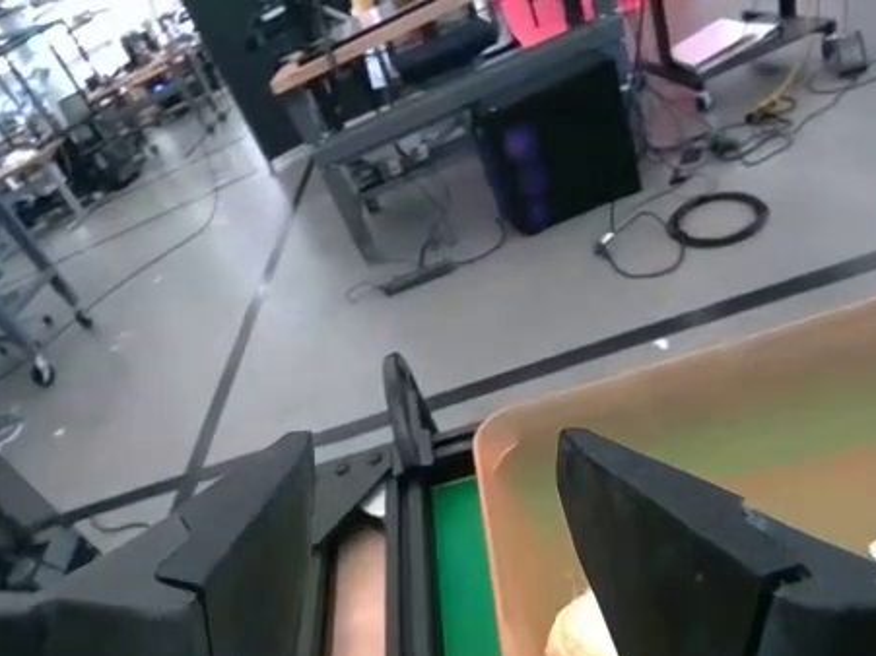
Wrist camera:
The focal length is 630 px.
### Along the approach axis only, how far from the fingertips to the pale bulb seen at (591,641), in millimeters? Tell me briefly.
Looks like 69 mm.

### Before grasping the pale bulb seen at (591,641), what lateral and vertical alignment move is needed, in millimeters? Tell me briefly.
63 mm right and 108 mm down in the tool frame.

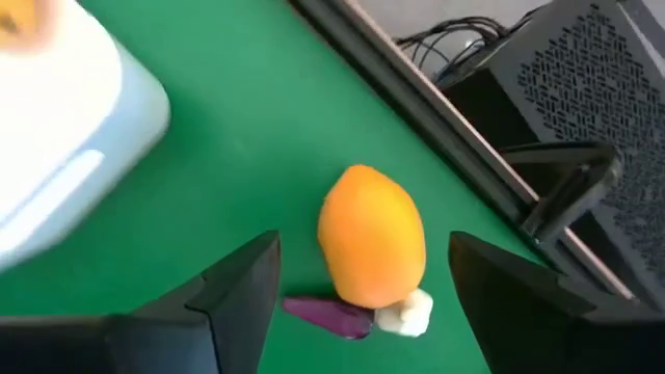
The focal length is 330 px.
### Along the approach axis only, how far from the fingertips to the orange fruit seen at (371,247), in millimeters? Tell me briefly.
Looks like 43 mm.

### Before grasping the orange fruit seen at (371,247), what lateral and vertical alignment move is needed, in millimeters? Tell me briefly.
7 mm right and 26 mm down in the tool frame.

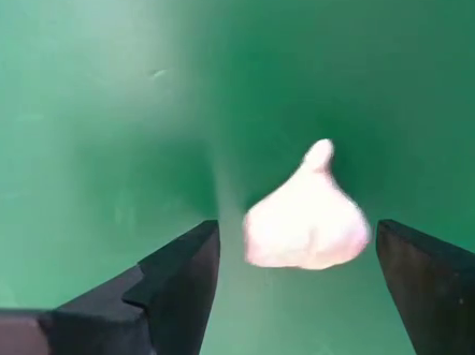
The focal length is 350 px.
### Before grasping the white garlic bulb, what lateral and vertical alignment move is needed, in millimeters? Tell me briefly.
2 mm right and 9 mm up in the tool frame.

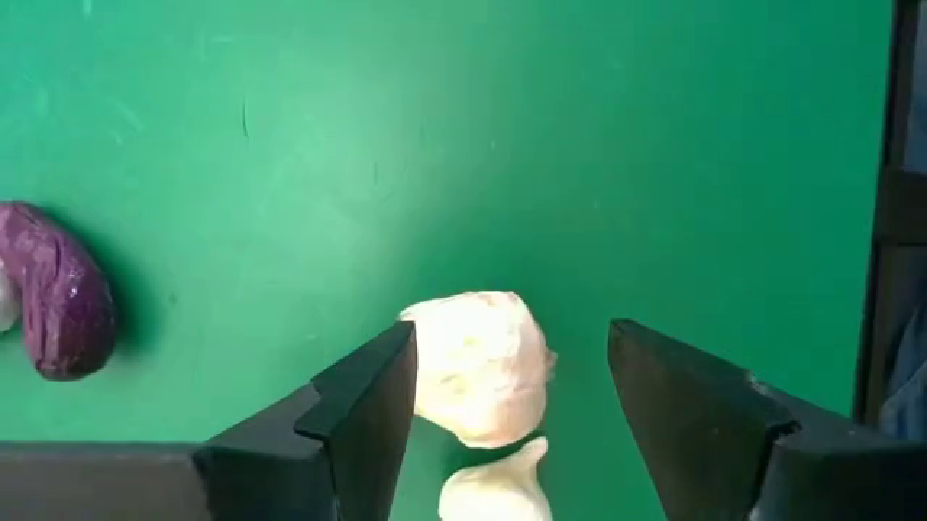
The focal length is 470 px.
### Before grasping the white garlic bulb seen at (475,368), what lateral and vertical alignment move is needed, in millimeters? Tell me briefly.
8 mm left and 11 mm down in the tool frame.

